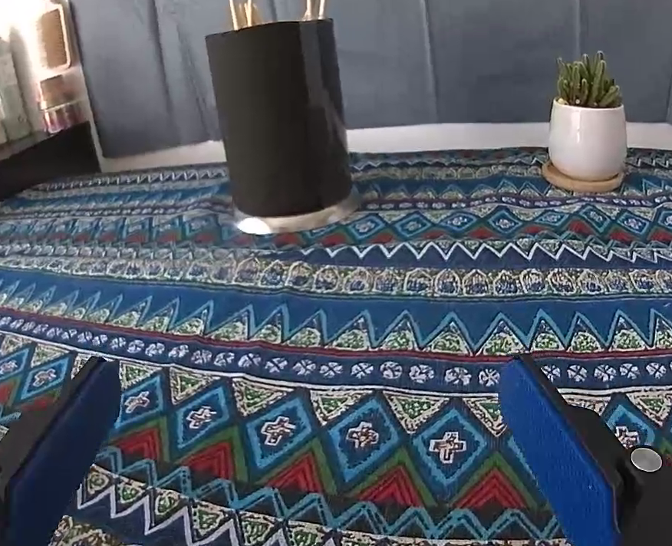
Can you estimate how far the white pot @ 588,133 is from the patterned tablecloth @ 457,301? (Unit: centimetres) Number only.
22.1
Can you estimate how far the black cylindrical holder @ 281,117 is from point 437,89? (Unit: centimetres) Number only.
32.2
Can you estimate how far point 57,340 is from point 558,106? (Unit: centimetres) Number only.
43.5
Can you estimate how far point 46,209 is from point 190,323? (Unit: centimetres) Number only.
39.3
Can you estimate how far point 669,314 is from point 438,260? (Unit: centimetres) Number only.
14.9
Depth to point 669,314, please. (Unit: centimetres) Number only.
21.8
Estimate the camera's range to the black cylindrical holder @ 281,117. (Unit: centimetres) Number only.
33.9
What is the depth value of the white pot @ 588,133? (Unit: centimetres) Number only.
35.6
